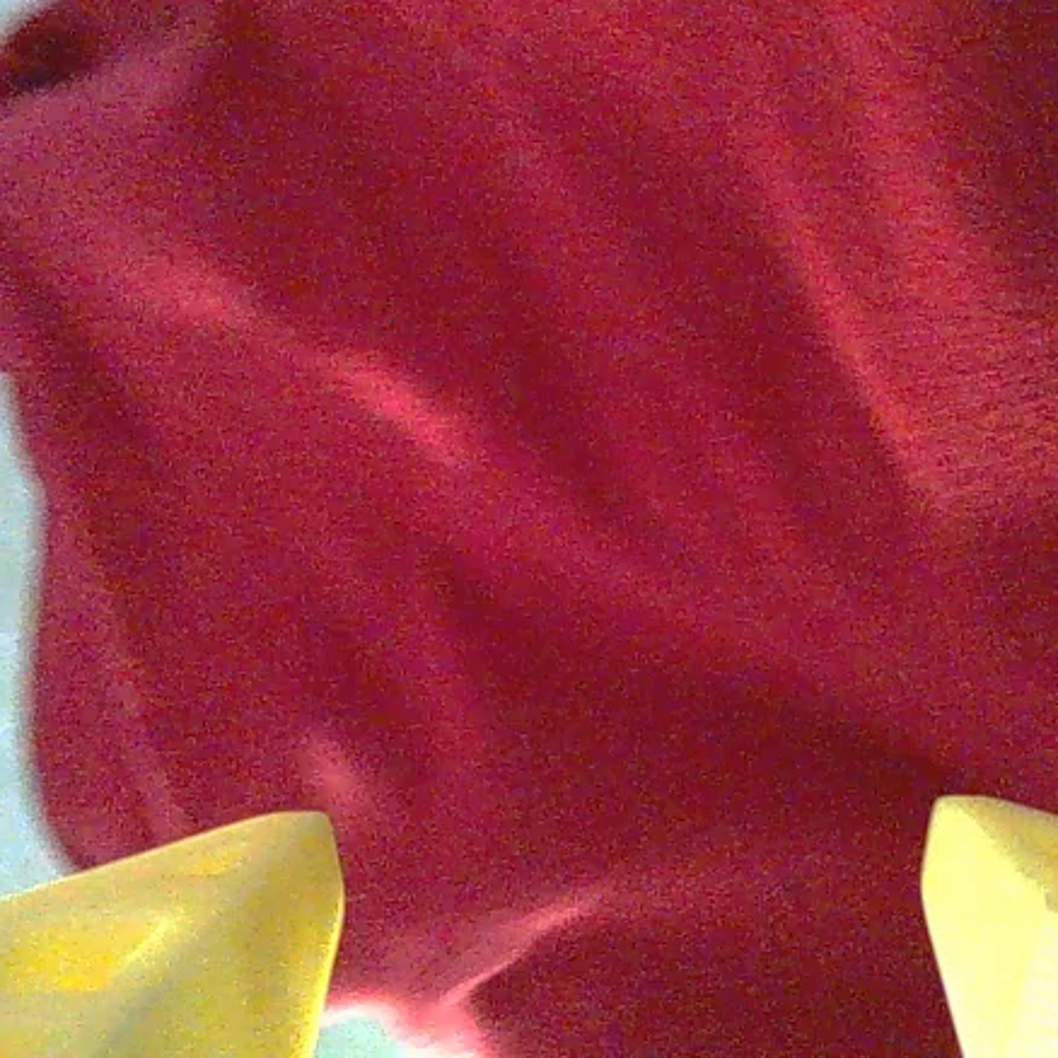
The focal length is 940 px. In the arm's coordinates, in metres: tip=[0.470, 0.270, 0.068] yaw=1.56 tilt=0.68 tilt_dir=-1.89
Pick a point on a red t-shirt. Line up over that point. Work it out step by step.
Red t-shirt: at (648, 375)
Where the gripper would land: (808, 703)
Gap right in the image ≈ -0.021 m
Gap up in the image ≈ 0.042 m
Image right, in the arm's axes = (cos(yaw), sin(yaw)) = (cos(1.56), sin(1.56)) = (0.011, 1.000)
Image up, in the arm's axes = (-sin(yaw), cos(yaw)) = (-1.000, 0.011)
Move = gap right × image right + gap up × image up = -0.021 × (0.011, 1.000) + 0.042 × (-1.000, 0.011) = (-0.042, -0.021) m
Target = tip + move = (0.470, 0.270) + (-0.042, -0.021) = (0.428, 0.249) m
Distance to move = √((-0.042)² + (-0.021)²) = 0.047 m
Lined up to begin with (within 0.02 m)? 0.047 ≥ 0.02, so no
